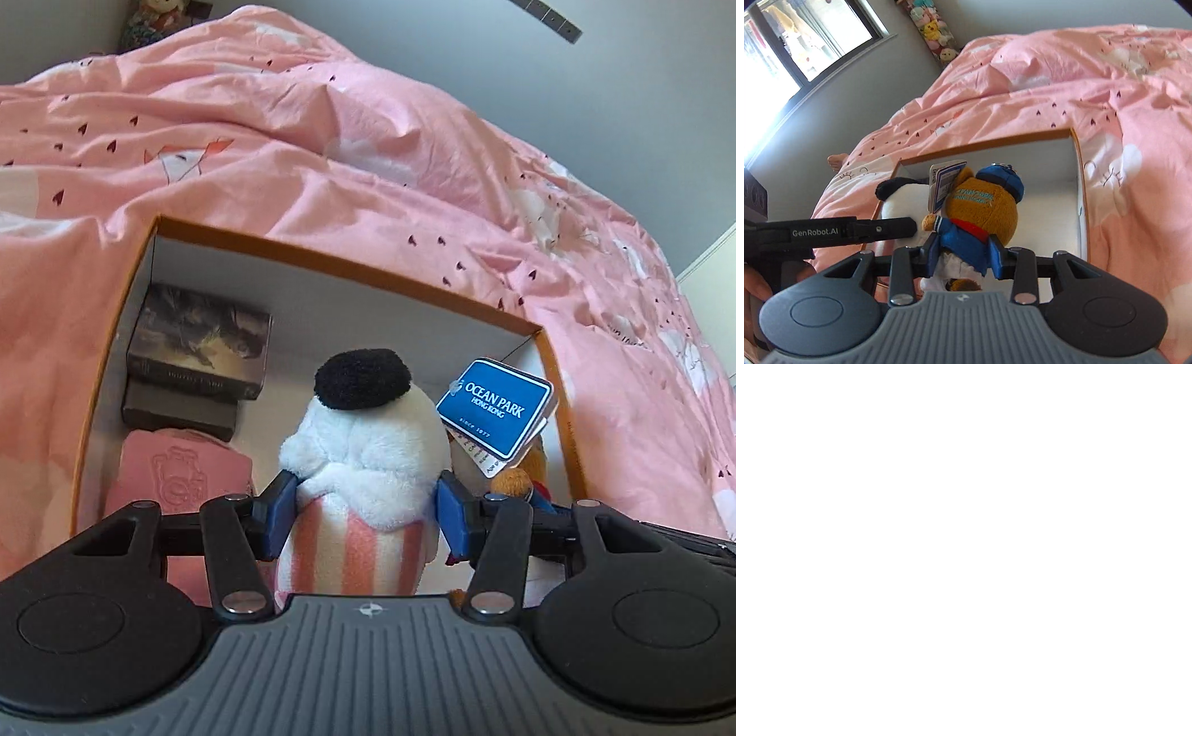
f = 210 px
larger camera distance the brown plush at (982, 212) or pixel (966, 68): pixel (966, 68)
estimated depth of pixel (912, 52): 1592 mm
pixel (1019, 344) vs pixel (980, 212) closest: pixel (1019, 344)
